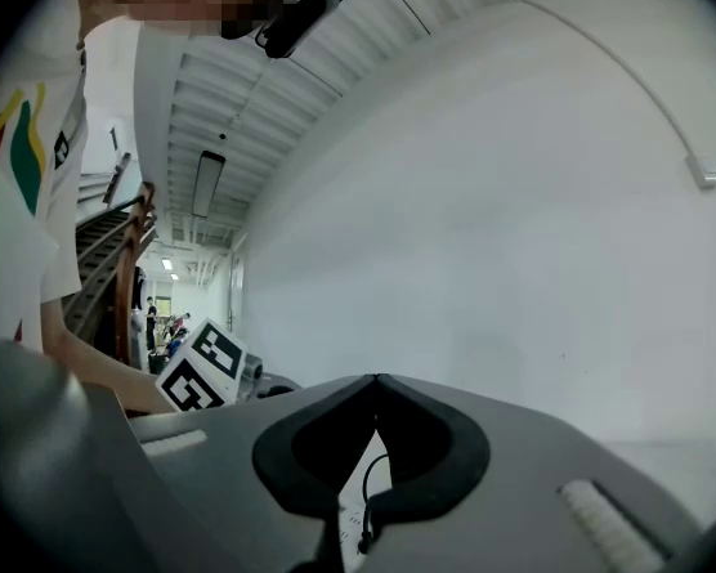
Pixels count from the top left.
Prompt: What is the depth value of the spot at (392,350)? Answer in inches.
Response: 23.7 inches.

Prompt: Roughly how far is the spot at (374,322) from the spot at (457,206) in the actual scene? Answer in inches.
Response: About 17.8 inches apart.

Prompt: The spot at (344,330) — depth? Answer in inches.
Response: 30.6 inches, roughly.

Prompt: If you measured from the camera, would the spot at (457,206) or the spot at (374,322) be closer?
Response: The spot at (457,206) is in front.

